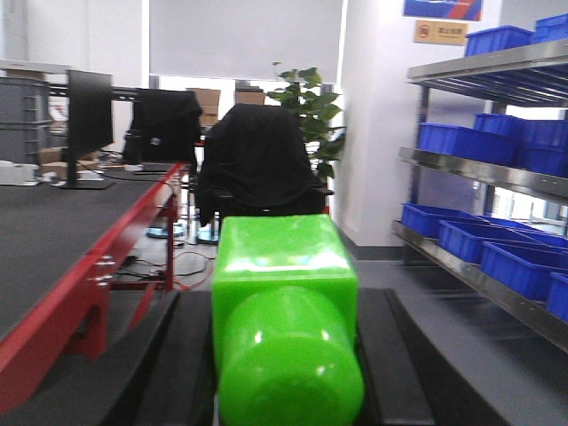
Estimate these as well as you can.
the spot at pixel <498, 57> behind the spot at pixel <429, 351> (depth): 1.99 metres
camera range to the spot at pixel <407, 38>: 2.89 metres
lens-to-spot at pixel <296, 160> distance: 2.38 metres
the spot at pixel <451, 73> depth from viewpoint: 2.39 metres
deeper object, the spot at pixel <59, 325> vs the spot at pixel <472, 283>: the spot at pixel <472, 283>
